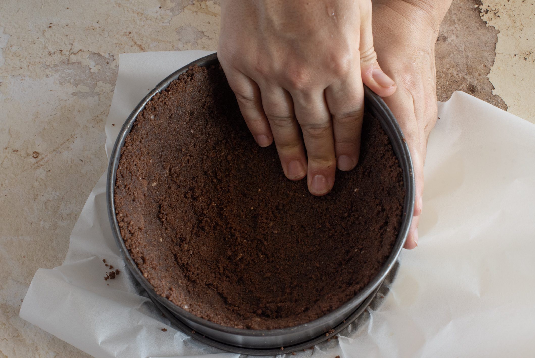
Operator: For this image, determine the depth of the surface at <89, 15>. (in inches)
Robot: approximately 22.1 inches
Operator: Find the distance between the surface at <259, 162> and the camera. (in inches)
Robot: approximately 19.4 inches
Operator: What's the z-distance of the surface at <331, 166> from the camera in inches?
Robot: approximately 18.0 inches
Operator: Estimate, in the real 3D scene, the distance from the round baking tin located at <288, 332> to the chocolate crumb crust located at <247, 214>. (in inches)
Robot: approximately 5.0 inches
